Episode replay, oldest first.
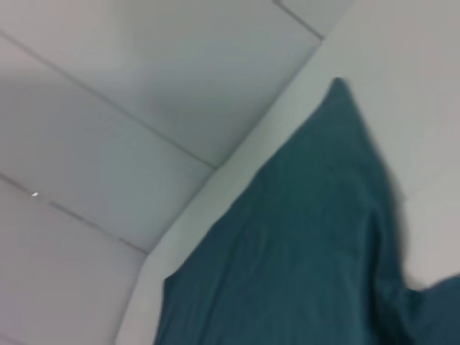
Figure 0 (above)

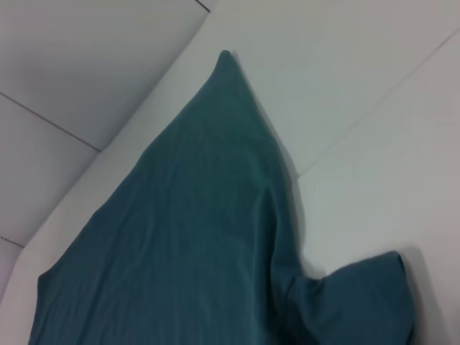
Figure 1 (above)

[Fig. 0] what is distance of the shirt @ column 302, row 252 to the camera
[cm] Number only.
48.8
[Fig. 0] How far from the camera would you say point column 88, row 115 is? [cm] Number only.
104.5
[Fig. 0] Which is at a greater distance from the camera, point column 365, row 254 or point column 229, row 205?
point column 229, row 205
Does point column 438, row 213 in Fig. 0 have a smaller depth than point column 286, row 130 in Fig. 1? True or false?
True.
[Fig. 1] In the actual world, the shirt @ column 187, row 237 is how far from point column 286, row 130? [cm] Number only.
15.1
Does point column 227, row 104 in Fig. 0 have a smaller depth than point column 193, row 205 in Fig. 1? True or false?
False.
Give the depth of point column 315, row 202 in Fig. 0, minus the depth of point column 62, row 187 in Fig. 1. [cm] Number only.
-53.1
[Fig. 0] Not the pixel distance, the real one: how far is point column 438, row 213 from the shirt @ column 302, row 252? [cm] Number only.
17.8
